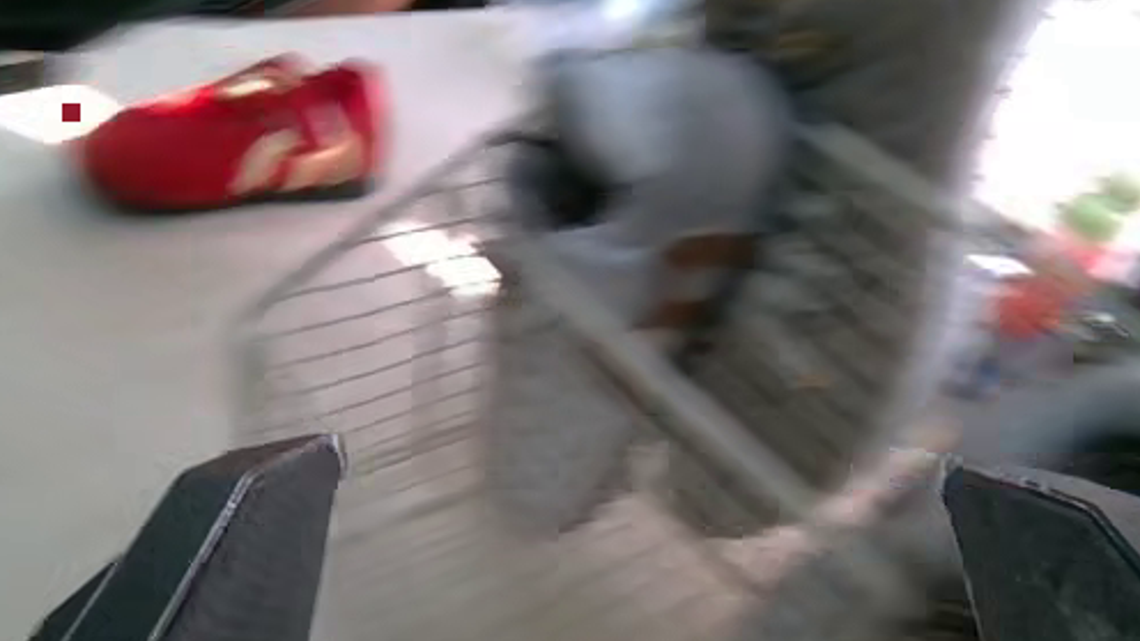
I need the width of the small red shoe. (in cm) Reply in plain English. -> 6.2 centimetres, roughly.
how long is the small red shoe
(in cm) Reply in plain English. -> Somewhere around 15.0 centimetres.
